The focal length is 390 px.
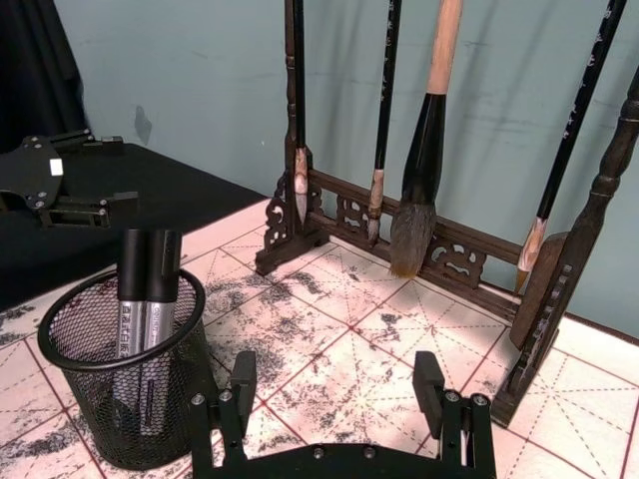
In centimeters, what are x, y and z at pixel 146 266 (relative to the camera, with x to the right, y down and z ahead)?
(-10.5, 1.7, 24.1)

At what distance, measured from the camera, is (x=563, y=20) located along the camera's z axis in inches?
11.04

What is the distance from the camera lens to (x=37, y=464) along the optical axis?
9.36 inches

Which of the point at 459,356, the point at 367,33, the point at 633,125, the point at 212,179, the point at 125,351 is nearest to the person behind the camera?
the point at 633,125

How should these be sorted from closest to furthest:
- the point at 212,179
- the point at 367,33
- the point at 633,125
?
1. the point at 633,125
2. the point at 367,33
3. the point at 212,179

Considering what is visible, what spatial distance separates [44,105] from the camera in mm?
812

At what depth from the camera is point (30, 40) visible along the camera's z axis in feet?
2.51

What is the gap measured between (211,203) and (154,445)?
1.202 ft

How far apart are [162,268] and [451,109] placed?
281 millimetres

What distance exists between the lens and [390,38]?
24.3 cm

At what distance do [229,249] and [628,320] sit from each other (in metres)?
0.38

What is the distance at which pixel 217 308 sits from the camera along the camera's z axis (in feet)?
1.19

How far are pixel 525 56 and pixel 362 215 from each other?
177mm

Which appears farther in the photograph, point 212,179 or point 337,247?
point 212,179

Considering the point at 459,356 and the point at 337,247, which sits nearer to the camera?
the point at 459,356

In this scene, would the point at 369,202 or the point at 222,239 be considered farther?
the point at 222,239

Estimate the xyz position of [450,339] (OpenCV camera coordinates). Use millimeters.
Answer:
(111, 83, 326)

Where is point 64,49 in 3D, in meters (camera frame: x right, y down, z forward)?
(-0.522, -0.394, 0.804)

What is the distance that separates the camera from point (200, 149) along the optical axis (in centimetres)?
65.2

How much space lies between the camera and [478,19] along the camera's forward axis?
313 millimetres

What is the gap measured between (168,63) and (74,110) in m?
0.39

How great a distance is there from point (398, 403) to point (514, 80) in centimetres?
26.7

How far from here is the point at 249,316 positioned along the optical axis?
0.35 m
